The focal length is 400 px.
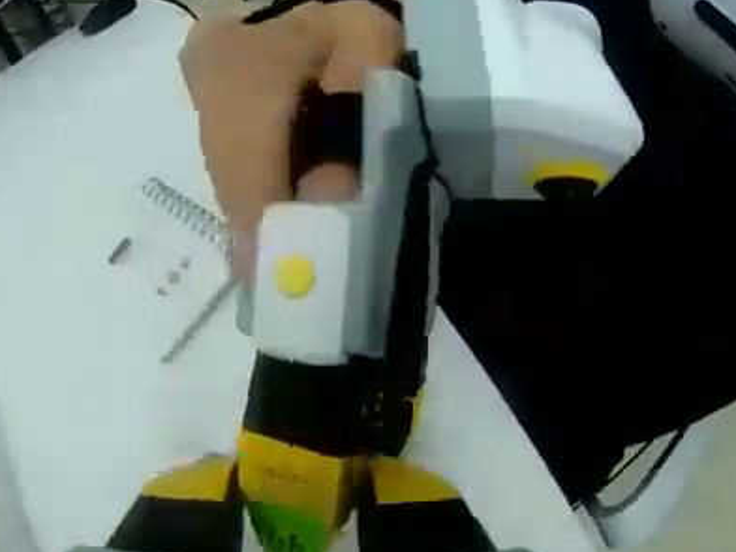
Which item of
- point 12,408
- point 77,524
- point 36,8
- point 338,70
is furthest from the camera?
point 36,8

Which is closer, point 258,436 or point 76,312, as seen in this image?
point 258,436

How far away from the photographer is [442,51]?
0.266ft

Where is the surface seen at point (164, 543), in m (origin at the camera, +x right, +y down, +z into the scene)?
(-0.041, 0.059, 0.063)

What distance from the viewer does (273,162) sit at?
3.63 inches

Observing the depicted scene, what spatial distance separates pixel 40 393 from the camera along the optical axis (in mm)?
191

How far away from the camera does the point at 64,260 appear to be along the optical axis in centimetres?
23.4

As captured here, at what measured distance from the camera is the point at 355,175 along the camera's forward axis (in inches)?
3.33

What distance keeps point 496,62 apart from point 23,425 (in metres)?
0.319

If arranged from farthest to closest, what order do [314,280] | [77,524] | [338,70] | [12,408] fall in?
[12,408], [77,524], [338,70], [314,280]

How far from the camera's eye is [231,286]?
0.759ft

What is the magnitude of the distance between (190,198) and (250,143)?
19.3 cm

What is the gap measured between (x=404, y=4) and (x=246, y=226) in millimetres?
72

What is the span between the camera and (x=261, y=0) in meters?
1.732

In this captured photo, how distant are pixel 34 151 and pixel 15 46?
0.535 meters

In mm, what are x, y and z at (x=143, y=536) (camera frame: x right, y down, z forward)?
(-47, 59, 63)

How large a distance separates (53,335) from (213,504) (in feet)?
0.723

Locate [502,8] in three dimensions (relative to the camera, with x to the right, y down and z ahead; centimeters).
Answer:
(3.6, -6.5, 7.8)

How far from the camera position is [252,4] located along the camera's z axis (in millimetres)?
1727

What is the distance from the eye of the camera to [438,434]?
20.0cm

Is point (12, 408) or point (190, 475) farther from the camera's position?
point (12, 408)

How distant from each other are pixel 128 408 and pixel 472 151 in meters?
0.224

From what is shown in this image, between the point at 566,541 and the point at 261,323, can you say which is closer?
the point at 261,323
